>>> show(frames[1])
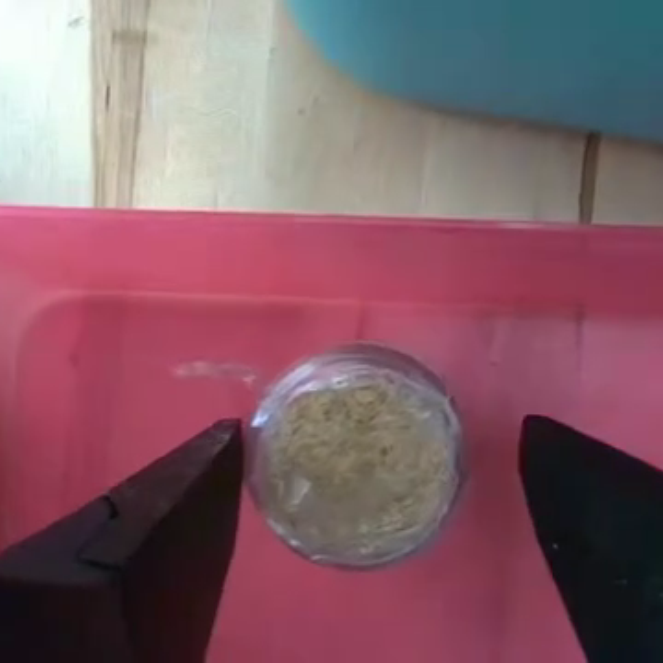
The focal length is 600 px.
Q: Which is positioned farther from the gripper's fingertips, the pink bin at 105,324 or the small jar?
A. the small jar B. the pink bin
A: B.
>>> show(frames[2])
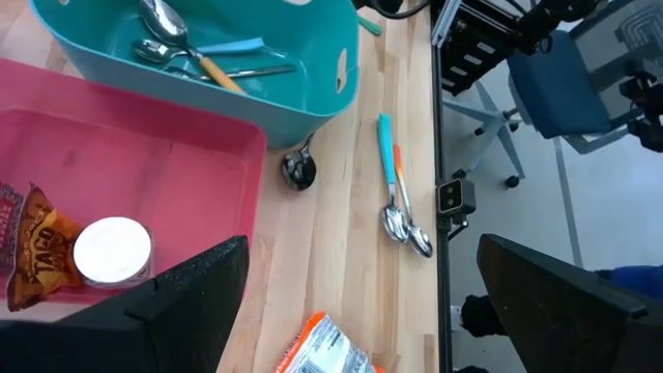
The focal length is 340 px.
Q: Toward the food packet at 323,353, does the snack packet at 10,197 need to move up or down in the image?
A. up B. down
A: B.
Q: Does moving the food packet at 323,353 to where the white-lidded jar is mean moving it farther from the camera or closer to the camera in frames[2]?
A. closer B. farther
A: A.
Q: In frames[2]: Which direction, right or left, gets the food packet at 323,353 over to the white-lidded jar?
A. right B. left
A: B.
